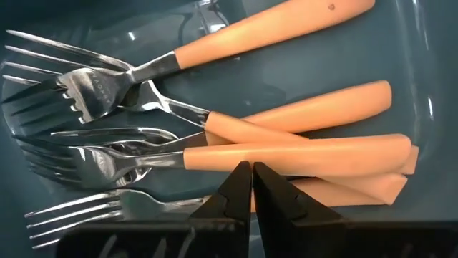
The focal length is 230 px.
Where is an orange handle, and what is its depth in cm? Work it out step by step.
Location: (368, 155)
Endpoints: (185, 167), (409, 153)
Span in pixels = √((409 - 185)² + (167 - 153)²) = 224 px
Physical span ≈ 10.5 cm
Depth = focal length × physical span / span in pixels = 230 × 10.5 / 224 = 10.8 cm
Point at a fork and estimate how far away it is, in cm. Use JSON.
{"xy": [122, 204], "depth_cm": 13.5}
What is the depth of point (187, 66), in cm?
11.9
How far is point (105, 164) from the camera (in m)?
0.13
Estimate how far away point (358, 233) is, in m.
0.04
